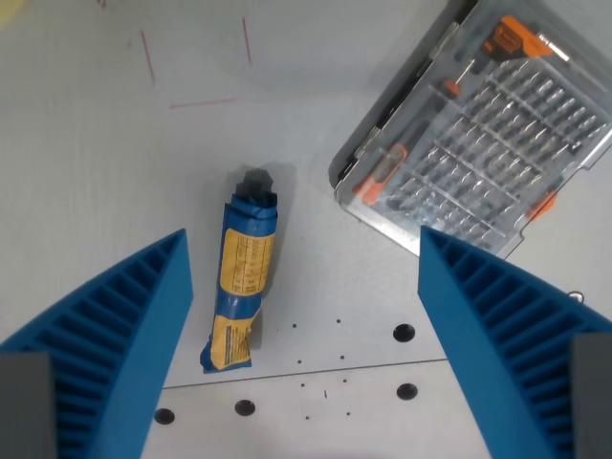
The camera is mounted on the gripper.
Depth to the pale grey counter at (115, 143), please. Give it in centimetres. If it isn't there, say 'None'.
~40.0 centimeters
How far into the scene is the blue bag at (242, 283), counting from the camera (centimetres)? If it isn't there, say 'None'.
~41.2 centimeters
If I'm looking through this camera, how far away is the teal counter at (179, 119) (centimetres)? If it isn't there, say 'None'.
None
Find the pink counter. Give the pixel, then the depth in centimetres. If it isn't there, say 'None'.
None
How far back from the lens is the point at (381, 262) (centimetres)?
~44.5 centimeters
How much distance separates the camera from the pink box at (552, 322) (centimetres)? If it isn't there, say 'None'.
None
